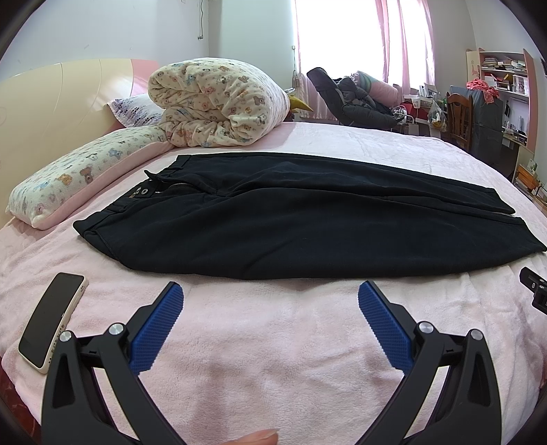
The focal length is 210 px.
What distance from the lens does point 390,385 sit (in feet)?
0.313

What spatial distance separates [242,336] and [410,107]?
239.9 cm

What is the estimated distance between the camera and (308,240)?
238 millimetres

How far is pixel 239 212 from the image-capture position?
28.1 centimetres

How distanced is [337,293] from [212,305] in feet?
0.369

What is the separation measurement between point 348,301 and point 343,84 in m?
1.687

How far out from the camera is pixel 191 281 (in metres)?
0.198

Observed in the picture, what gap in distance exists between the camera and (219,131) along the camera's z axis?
0.657 m

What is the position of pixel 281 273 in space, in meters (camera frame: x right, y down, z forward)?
(0.007, 0.047, 0.195)

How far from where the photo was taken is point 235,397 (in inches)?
3.89

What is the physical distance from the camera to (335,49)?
1.679 metres

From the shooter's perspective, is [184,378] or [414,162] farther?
[414,162]

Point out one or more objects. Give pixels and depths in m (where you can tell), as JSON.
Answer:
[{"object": "phone", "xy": [53, 320]}, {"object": "pillow", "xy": [65, 185]}, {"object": "pink bed", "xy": [272, 361], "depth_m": 0.121}, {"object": "black pants", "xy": [290, 220], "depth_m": 0.274}]

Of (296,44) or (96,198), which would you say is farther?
(296,44)

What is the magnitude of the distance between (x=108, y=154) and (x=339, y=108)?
1.601m

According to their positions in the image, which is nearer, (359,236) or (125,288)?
(125,288)

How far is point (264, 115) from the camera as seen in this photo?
626mm

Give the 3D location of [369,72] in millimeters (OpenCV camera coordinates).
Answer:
(1048, -1629, 1721)
